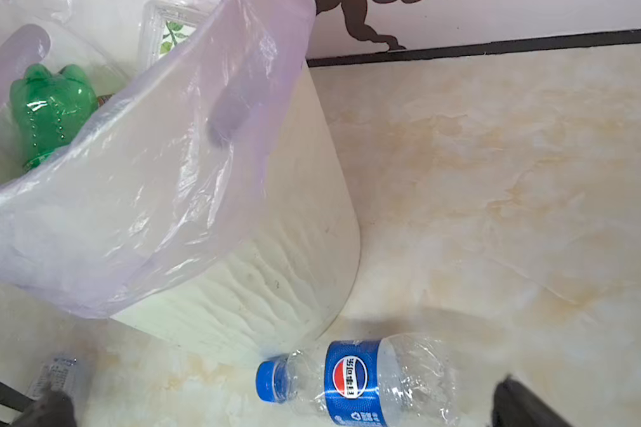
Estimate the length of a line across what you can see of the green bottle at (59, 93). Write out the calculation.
Actual size ≈ 6.7 cm
Edges: (20, 133), (83, 71)
Size in pixels = √((83 − 20)² + (133 − 71)²) = 88 px
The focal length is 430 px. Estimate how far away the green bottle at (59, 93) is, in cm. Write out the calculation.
Distance from the camera = focal length × actual size ÷ size in pixels = 430 × 6.7 ÷ 88 = 32.7 cm
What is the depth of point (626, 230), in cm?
34.6
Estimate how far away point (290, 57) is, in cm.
20.8
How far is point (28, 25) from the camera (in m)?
0.35
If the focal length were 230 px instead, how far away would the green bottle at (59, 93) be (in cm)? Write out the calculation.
Distance from the camera = focal length × actual size ÷ size in pixels = 230 × 6.7 ÷ 88 = 17.5 cm
